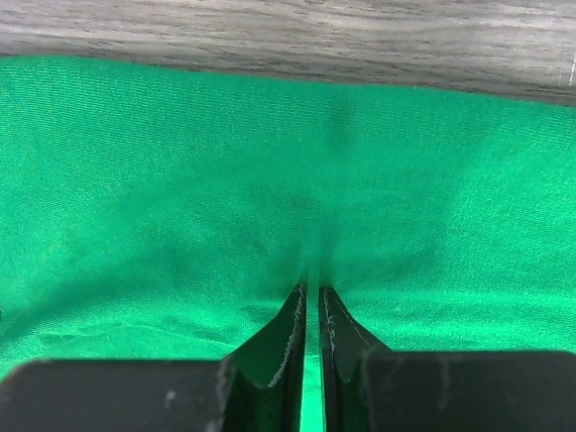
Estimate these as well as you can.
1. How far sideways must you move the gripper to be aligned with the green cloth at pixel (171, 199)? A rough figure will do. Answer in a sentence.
It's 5 centimeters to the left.
